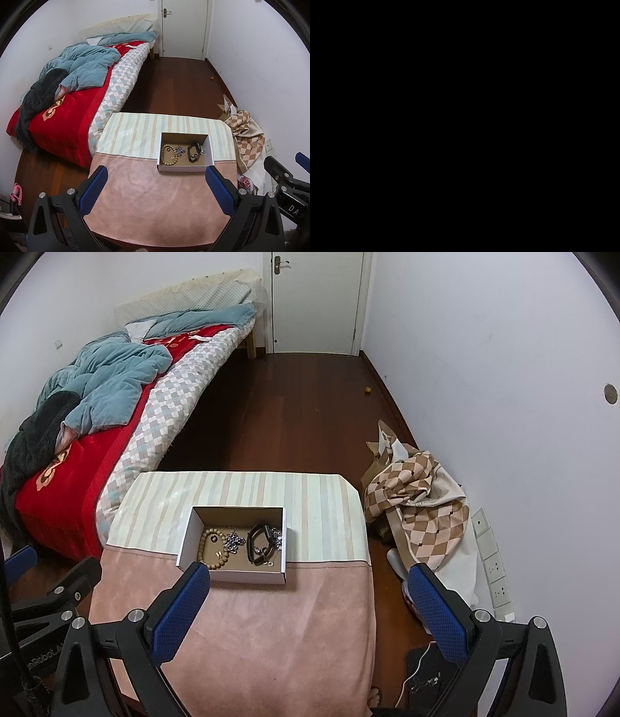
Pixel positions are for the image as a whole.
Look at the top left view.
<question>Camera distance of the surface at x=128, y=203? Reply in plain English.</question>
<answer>34.1 cm from the camera.</answer>
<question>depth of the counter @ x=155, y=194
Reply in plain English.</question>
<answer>Depth: 36.1 cm.</answer>
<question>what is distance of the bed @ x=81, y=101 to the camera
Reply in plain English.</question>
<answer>About 55.9 cm from the camera.</answer>
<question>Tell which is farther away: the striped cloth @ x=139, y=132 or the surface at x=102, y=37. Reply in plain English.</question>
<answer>The surface at x=102, y=37, I'd say.</answer>
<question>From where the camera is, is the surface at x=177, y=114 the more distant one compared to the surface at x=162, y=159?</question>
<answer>yes</answer>
